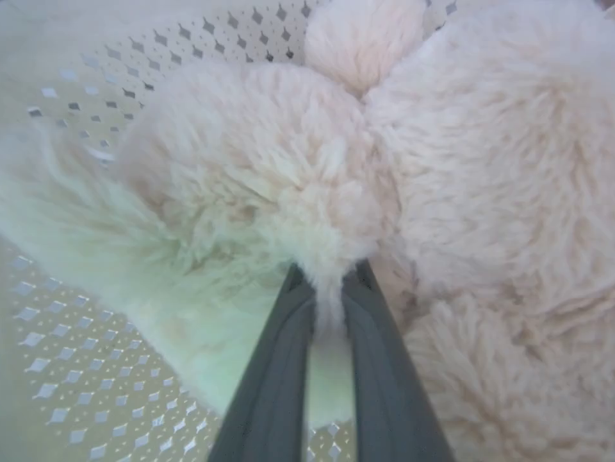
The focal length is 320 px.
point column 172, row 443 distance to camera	0.168 metres
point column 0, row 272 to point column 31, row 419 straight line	0.068 metres
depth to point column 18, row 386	0.148 metres
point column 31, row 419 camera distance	0.146 metres
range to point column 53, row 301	0.174 metres
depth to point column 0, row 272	0.154 metres
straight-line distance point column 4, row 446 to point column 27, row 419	0.013 metres
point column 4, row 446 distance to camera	0.132 metres
